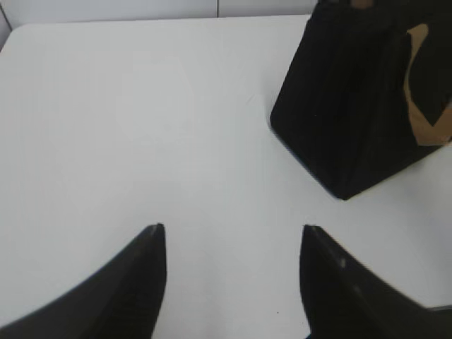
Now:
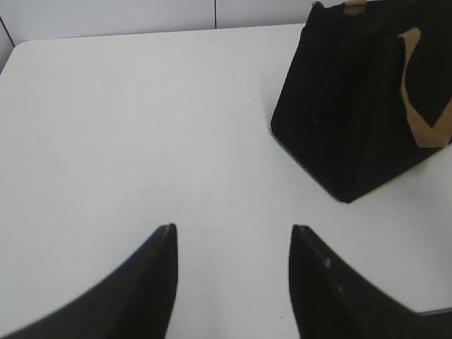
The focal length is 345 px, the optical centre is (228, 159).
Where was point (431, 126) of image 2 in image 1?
[432, 124]
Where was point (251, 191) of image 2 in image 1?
[248, 185]
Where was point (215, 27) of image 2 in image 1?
[217, 15]
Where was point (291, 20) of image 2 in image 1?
[294, 10]
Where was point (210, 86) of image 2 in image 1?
[210, 77]
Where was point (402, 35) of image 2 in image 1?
[409, 31]
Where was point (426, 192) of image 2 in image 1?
[424, 191]
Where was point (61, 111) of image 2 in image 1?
[58, 99]
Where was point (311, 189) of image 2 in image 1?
[309, 185]
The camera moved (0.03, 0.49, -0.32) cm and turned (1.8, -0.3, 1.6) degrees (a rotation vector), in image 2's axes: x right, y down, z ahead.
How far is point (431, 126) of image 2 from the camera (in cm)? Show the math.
Match in image 1: (432, 124)
Lens distortion: small
Corrected for the turn = (432, 124) rotated by (-1.8, 0.3, -1.6) degrees = (433, 129)
Disparity in y = 129 − 126 = 3 px, too small to triangulate
Estimated depth ≈ 36.1 cm
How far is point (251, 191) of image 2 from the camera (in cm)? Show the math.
Match in image 1: (248, 185)
Lens distortion: small
Corrected for the turn = (248, 185) rotated by (-1.8, 0.3, -1.6) degrees = (251, 195)
Disparity in y = 195 − 191 = 4 px, too small to triangulate
Estimated depth ≈ 41.3 cm
